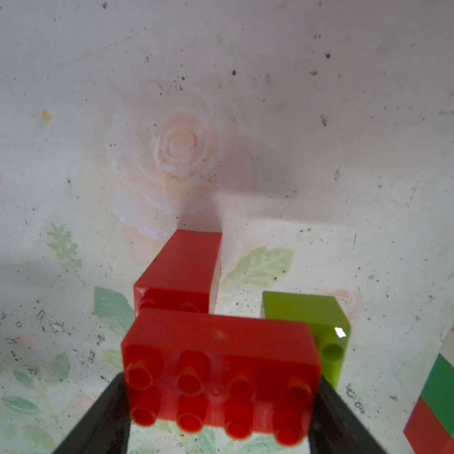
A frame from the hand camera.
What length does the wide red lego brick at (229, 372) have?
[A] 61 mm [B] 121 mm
[A] 61 mm
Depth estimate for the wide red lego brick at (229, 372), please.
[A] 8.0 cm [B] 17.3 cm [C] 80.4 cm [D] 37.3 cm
[A] 8.0 cm
